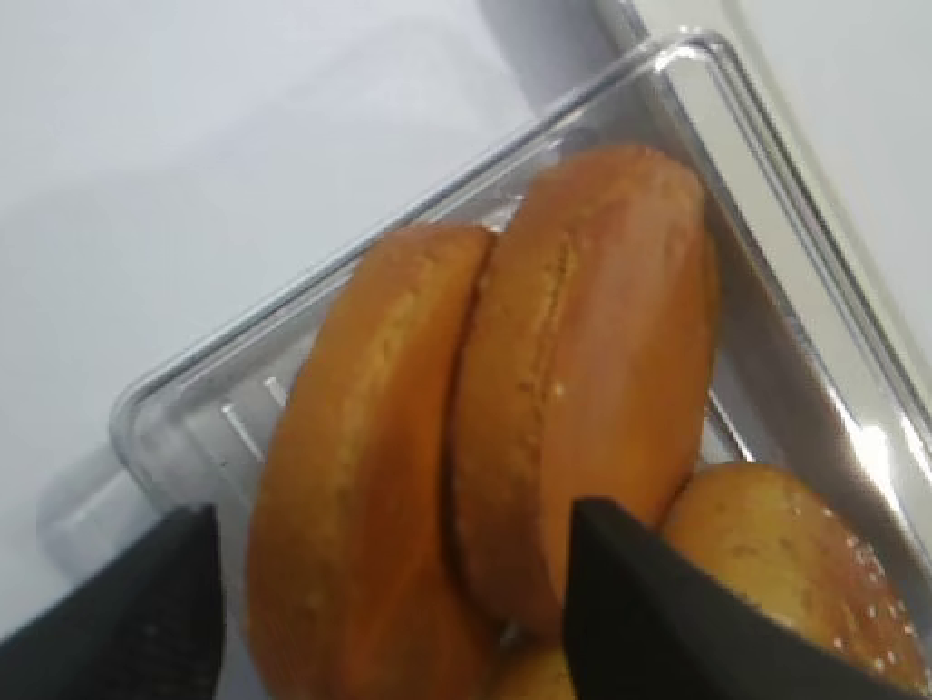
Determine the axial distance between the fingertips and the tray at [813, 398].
8.7cm.

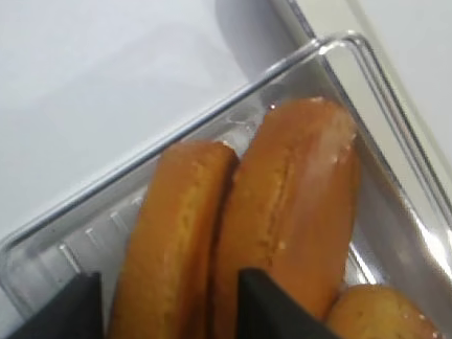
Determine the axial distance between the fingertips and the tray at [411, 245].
8.5cm.

